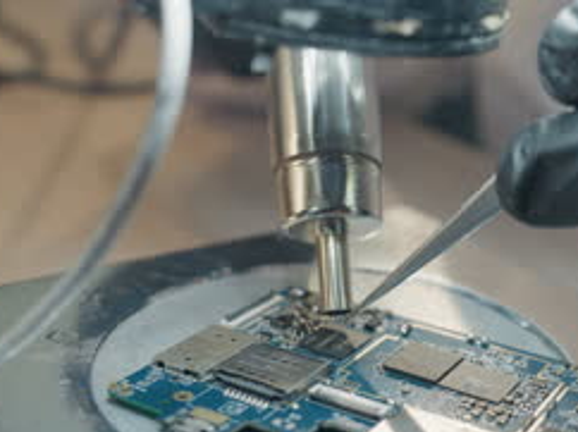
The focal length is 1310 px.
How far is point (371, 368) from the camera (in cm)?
22.3
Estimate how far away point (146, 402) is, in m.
0.211
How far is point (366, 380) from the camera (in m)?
0.220
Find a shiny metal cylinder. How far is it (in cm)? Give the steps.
Position in the image: (326, 142)
Edge pixels: (314, 48), (352, 237)
Span in pixels = √((352 - 314)² + (237 - 48)²) = 193 px
Real span ≈ 3.1 cm
Distance from the camera = focal length × real span / span in pixels = 1310 × 3.1 / 193 = 21.0 cm
